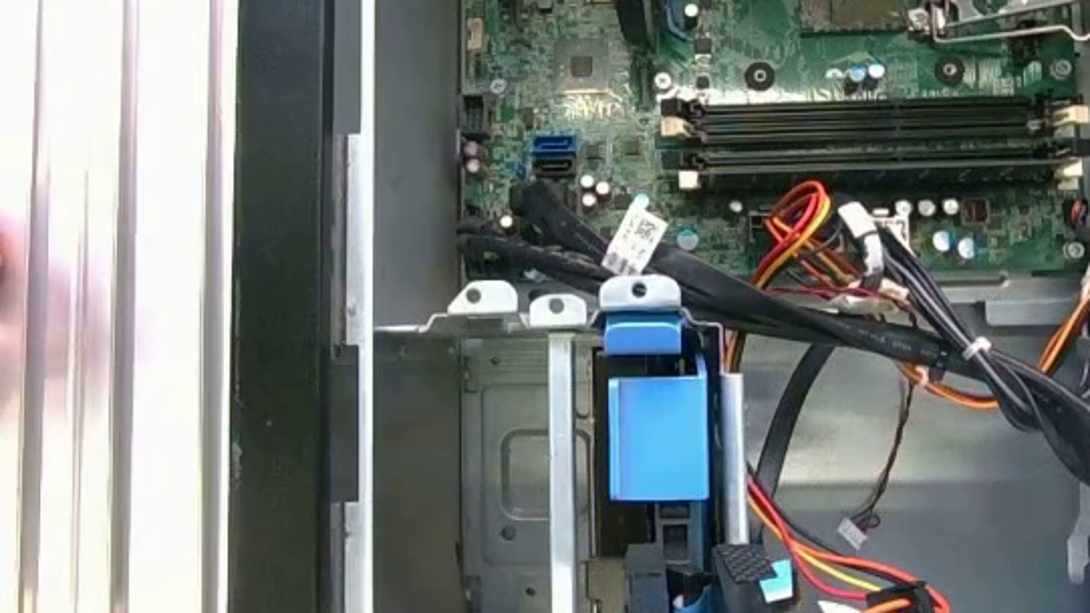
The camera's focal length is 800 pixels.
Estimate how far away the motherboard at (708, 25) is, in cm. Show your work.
Real size: about 23.4 cm
Edge pixels: (464, 24), (1075, 29)
Apparent size = sqrt((1075 - 464)^2 + (29 - 24)^2) = 611 px
Depth = focal length * real size / apparent size = 800 * 23.4 / 611 = 30.6 cm
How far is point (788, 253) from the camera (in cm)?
25.1
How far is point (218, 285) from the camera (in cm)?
34.2
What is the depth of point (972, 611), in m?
0.315
